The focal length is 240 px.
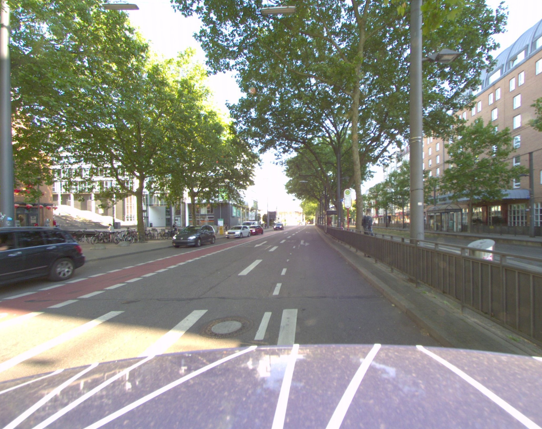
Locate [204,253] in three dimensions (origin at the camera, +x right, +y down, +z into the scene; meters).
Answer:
(-3.74, 2.31, 14.34)

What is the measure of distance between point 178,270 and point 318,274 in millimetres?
5387

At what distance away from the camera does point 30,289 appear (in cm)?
754

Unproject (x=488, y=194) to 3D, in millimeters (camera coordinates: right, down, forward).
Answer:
(22762, -2132, 22862)

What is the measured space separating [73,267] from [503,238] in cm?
2423

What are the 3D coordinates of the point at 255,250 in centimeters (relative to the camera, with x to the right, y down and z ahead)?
(-90, 227, 1510)

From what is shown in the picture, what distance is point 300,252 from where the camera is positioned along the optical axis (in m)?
13.2

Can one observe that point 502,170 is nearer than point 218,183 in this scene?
Yes

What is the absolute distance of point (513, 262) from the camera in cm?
858

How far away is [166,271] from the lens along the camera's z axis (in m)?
9.26

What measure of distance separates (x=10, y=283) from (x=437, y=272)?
964cm

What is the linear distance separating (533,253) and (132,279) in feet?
59.0

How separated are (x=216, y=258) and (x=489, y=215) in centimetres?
4418

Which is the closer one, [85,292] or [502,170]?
[85,292]

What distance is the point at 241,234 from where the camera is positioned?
28.0m

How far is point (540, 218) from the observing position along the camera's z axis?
26.6m

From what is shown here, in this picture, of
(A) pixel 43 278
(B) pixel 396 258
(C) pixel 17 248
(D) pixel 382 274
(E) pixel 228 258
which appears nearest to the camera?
(B) pixel 396 258

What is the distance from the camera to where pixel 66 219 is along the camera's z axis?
2065 inches

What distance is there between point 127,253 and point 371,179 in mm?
38606

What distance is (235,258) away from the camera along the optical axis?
12.0 meters

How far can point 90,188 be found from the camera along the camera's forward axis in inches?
825

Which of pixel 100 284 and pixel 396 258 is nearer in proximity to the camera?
pixel 396 258

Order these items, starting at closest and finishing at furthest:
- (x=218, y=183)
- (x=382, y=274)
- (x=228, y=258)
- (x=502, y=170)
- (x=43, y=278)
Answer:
(x=382, y=274) → (x=43, y=278) → (x=228, y=258) → (x=502, y=170) → (x=218, y=183)
